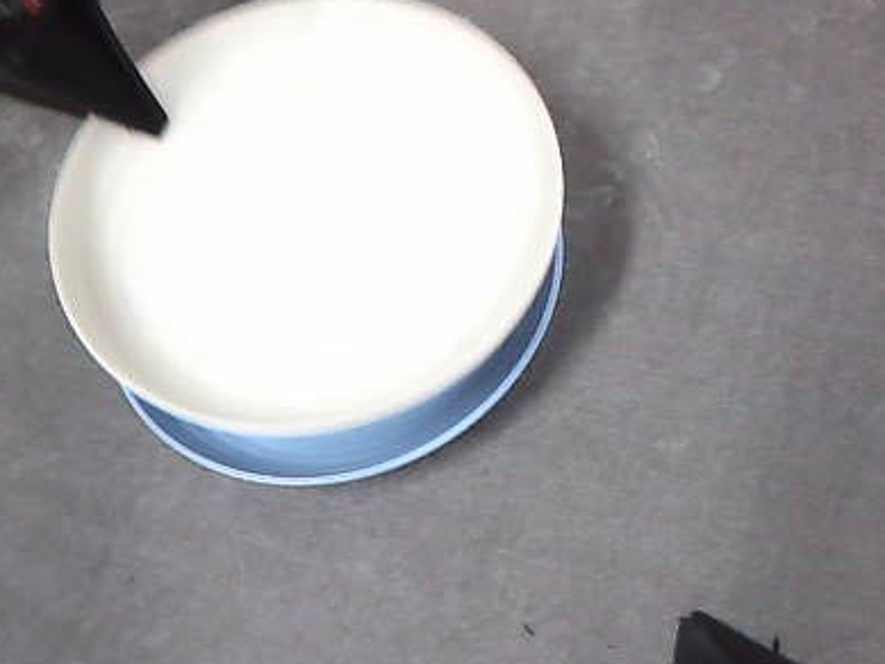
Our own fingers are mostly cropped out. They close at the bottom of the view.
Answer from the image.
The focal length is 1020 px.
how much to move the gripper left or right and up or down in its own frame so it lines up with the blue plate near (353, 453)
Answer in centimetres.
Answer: right by 2.1, down by 9.0
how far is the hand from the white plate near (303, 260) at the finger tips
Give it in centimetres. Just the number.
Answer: 32.0
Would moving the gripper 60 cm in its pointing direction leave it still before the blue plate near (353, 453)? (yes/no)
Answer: no
